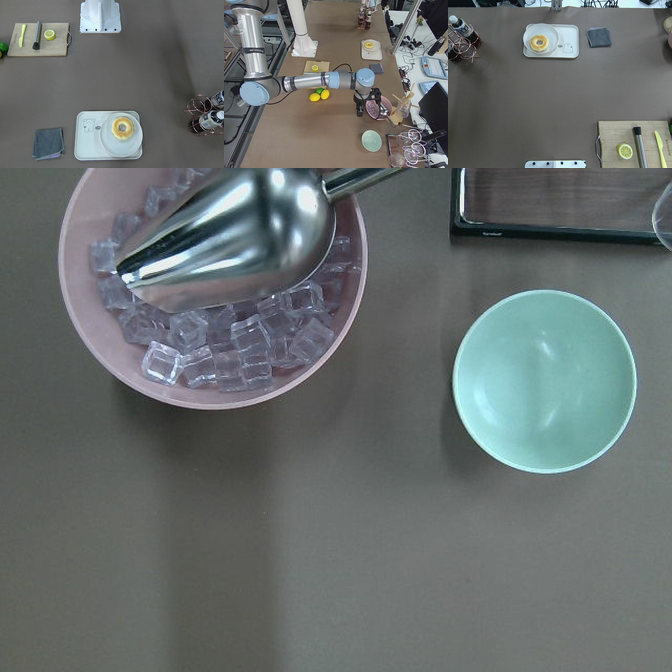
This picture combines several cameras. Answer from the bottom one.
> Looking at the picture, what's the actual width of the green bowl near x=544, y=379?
13.4 cm
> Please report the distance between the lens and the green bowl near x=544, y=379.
39.7 cm
